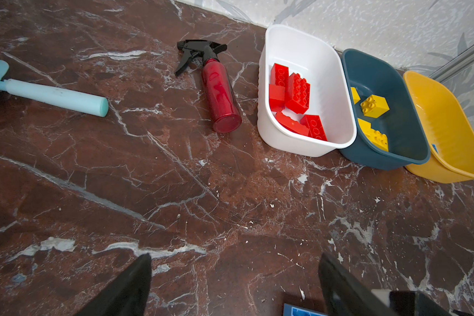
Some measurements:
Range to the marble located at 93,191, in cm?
22.9 cm
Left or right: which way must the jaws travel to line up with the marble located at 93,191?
Left
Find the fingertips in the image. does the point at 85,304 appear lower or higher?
Lower
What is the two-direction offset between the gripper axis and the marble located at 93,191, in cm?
Left: 17.2 cm, down: 4.7 cm
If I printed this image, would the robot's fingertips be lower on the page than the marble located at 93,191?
Yes
